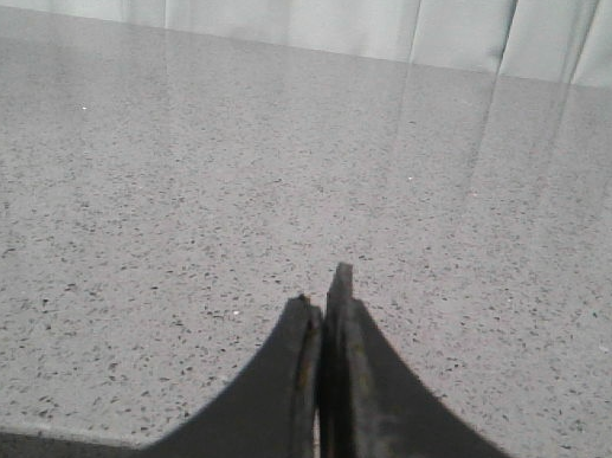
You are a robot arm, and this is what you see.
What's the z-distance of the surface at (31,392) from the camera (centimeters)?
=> 20.4 cm.
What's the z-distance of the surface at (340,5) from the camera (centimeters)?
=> 72.3 cm.
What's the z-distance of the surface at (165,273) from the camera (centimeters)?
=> 27.2 cm.
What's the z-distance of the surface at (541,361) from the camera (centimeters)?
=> 24.1 cm.
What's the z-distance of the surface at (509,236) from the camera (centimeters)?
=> 33.8 cm.
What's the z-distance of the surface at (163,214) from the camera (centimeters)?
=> 32.1 cm.
